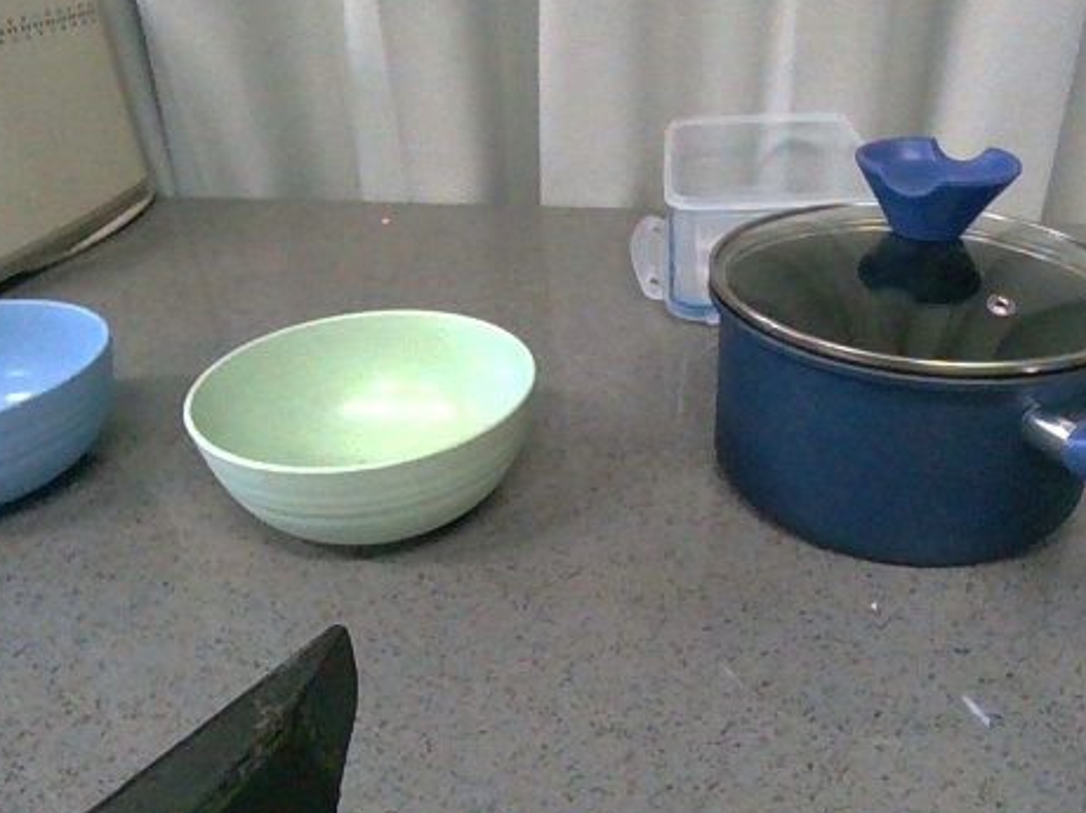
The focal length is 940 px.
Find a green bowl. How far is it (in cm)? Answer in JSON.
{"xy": [354, 430], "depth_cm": 42.3}
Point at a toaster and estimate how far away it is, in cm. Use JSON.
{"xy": [20, 166], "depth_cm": 59.8}
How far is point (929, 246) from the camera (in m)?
0.357
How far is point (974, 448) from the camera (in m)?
0.319
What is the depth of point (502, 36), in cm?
70.2
